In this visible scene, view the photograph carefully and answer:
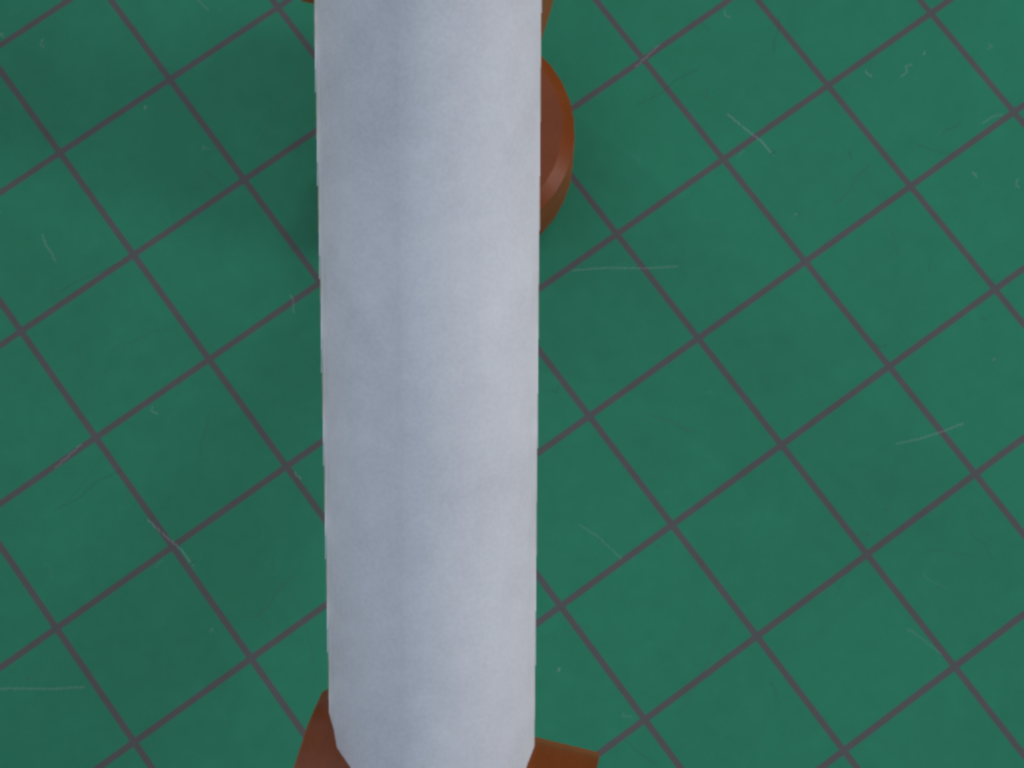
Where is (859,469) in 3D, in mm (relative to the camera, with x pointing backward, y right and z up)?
(-764, 118, -29)

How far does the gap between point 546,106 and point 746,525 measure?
15.6 centimetres

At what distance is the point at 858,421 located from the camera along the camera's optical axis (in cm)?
76.8

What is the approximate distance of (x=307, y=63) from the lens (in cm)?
80.1

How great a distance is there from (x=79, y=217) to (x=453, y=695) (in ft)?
1.170

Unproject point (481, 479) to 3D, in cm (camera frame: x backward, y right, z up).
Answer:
(-47.2, -0.6, -2.0)

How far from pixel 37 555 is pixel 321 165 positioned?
0.332m

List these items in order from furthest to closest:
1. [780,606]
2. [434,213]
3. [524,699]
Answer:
[780,606] > [524,699] > [434,213]

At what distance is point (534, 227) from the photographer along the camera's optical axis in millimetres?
471

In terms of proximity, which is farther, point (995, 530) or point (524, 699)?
point (995, 530)

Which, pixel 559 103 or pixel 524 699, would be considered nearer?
pixel 524 699

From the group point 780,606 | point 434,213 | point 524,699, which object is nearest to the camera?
point 434,213

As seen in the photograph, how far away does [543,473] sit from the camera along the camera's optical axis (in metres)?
0.764

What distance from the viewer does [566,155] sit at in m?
0.758

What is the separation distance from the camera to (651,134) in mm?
794

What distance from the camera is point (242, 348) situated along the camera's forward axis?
77.5cm

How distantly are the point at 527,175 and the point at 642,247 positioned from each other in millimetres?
325

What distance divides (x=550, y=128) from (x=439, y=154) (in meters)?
0.314

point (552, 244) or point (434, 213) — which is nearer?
point (434, 213)

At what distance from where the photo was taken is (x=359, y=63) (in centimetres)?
44.6

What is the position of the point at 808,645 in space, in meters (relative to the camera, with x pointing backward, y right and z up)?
(-0.749, 0.098, -0.087)

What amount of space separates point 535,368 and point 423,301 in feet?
0.121

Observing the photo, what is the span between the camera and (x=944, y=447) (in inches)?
30.13
